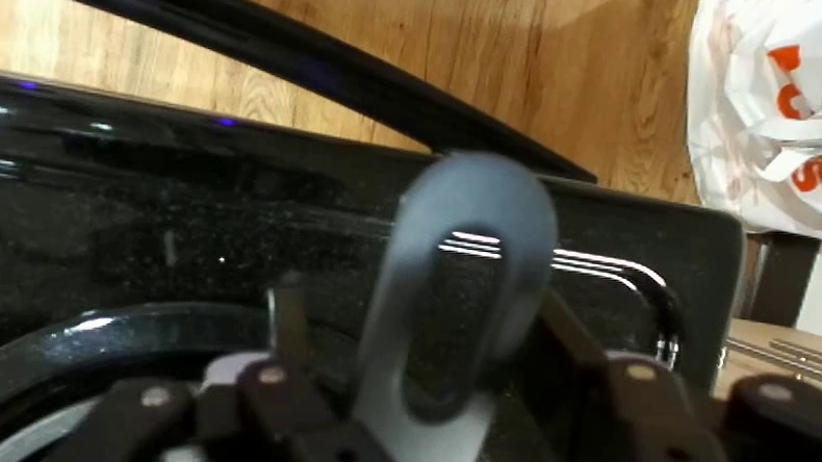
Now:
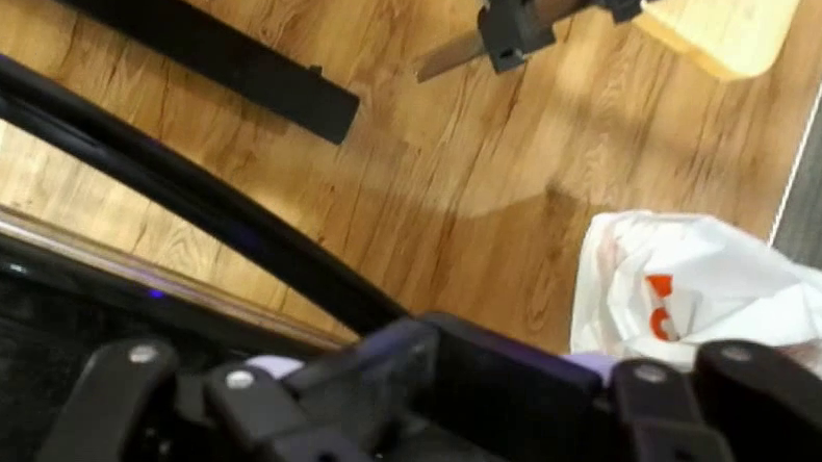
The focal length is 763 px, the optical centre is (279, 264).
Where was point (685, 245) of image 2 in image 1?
[812, 7]
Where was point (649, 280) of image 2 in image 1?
[772, 56]
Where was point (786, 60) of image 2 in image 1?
out of view
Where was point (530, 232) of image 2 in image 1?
[627, 32]
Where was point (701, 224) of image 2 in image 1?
out of view
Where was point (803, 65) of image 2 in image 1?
out of view
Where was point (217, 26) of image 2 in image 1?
out of view
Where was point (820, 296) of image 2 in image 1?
out of view
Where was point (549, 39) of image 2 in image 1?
out of view
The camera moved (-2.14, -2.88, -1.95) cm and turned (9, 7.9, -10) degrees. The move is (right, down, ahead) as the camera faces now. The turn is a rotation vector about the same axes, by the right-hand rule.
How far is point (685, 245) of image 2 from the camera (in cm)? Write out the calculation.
Same point in image 1: (812, 7)
Lens distortion: small
With the camera's turn undone = (812, 7) rotated by (-9, -7.9, 10) degrees = (678, 226)
Parallax in y = 226 - 245 = -19 px
Pixels from centre = 226 - 264 = -38 px
Depth = (focal length × move down - pixels from centre × move ahead) / parallax = (763 × (-2.88) - (-38) × (-1.95)) / (-19) = (-2197.44 - 74.1) / (-19) = -2271.54 / (-19) = 119.6 cm
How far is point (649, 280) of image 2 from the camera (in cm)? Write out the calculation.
Same point in image 1: (772, 56)
Lens distortion: small
With the camera's turn undone = (772, 56) rotated by (-9, -7.9, 10) degrees = (642, 261)
Parallax in y = 261 - 280 = -19 px
Pixels from centre = 261 - 264 = -3 px
Depth = (focal length × move down - pixels from centre × move ahead) / parallax = (763 × (-2.88) - (-3) × (-1.95)) / (-19) = (-2197.44 - 5.85) / (-19) = -2203.29 / (-19) = 116.0 cm
